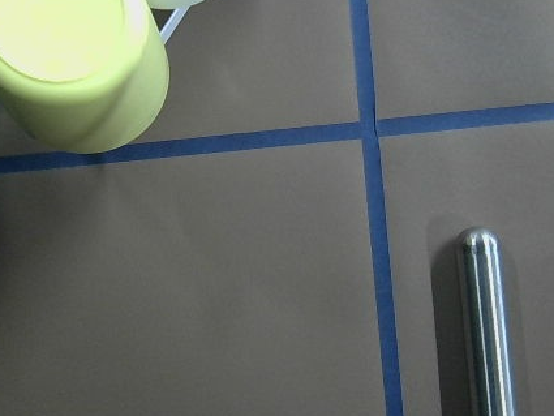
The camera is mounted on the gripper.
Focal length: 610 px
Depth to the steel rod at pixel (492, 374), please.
Approx. 33.0 centimeters
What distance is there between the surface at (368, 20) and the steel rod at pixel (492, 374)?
Approx. 20.6 centimeters
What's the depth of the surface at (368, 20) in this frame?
Approx. 33.9 centimeters
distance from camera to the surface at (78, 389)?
Approx. 35.8 centimeters
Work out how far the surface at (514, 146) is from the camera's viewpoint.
Approx. 33.8 centimeters
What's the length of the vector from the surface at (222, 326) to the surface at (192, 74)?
Approx. 14.6 centimeters
